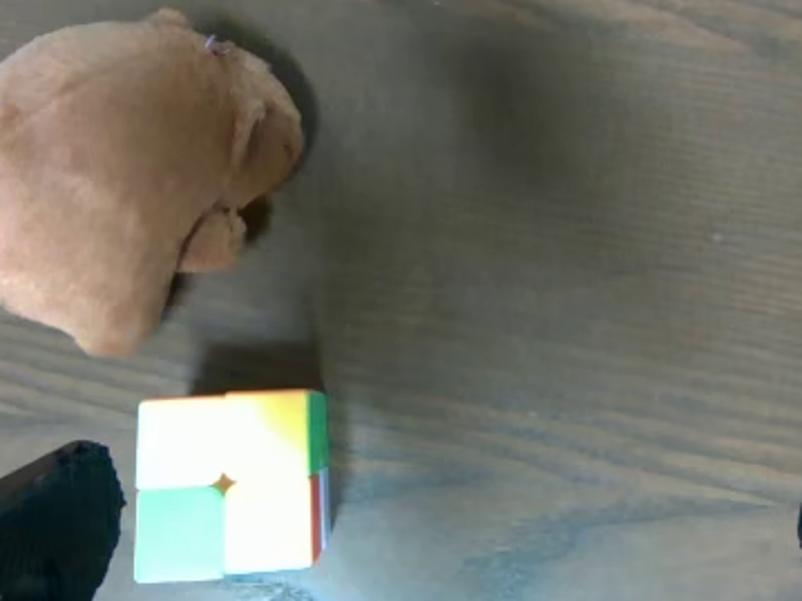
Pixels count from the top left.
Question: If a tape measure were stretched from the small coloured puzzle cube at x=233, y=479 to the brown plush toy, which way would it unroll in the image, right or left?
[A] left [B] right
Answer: [A]

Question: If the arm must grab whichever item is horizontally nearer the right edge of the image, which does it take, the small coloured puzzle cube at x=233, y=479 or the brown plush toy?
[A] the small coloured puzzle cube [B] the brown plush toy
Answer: [A]

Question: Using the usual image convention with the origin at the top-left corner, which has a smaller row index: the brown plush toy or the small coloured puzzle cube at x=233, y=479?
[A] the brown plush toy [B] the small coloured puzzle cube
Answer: [A]

